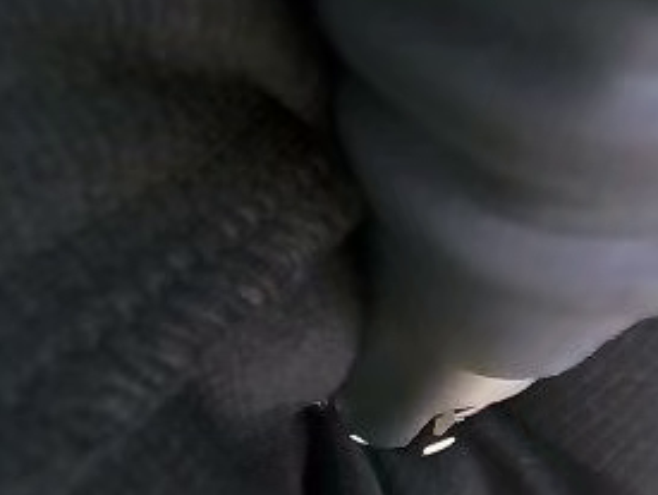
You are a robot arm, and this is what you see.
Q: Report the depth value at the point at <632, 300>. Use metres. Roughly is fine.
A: 0.07 metres
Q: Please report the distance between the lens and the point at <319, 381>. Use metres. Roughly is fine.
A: 0.07 metres
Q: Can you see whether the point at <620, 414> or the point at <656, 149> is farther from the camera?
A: The point at <620, 414>
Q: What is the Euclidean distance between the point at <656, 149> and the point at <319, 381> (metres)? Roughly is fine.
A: 0.03 metres
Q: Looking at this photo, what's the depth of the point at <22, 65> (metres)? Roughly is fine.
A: 0.05 metres
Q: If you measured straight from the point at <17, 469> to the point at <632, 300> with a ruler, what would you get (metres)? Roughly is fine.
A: 0.05 metres
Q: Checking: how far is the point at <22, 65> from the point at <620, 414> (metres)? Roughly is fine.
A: 0.09 metres
